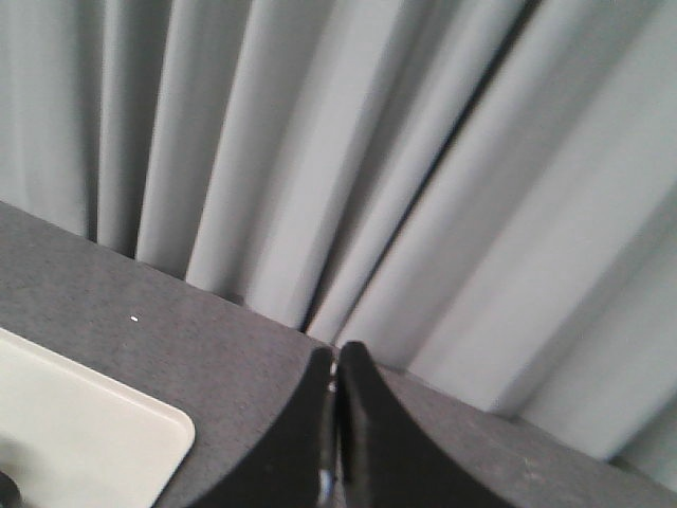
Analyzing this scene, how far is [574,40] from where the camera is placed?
501mm

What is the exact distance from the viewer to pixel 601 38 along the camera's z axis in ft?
1.658

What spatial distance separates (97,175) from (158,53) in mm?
210

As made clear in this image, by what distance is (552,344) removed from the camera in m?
0.661

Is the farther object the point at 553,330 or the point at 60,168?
the point at 60,168

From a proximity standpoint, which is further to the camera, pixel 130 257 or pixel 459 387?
pixel 130 257

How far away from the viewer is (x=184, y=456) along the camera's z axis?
0.542 m

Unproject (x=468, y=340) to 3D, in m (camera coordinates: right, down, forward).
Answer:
(0.181, 0.134, 0.713)

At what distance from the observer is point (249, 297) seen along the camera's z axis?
771 millimetres

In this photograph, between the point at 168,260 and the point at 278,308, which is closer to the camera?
the point at 278,308

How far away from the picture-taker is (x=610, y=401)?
69.0 centimetres

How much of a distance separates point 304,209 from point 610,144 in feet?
1.134

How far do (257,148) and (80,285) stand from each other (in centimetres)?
30.1

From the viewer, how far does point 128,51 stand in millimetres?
628

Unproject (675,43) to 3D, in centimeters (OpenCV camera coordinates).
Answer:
(31.8, -18.5, 48.9)

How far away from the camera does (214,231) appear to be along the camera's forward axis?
707 millimetres

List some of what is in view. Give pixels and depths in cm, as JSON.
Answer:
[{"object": "curtain", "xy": [369, 160], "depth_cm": 62.1}]

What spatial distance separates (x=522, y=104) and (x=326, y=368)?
0.496 metres
